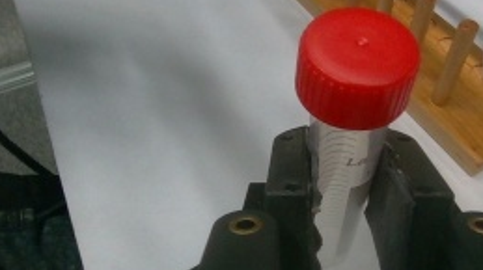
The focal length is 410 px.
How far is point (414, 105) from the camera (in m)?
0.245
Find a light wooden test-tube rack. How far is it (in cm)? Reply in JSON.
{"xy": [482, 118], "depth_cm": 23.4}
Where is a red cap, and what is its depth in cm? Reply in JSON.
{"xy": [358, 62], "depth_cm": 6.7}
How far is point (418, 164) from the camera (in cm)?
8.6
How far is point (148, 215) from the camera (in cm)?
21.6
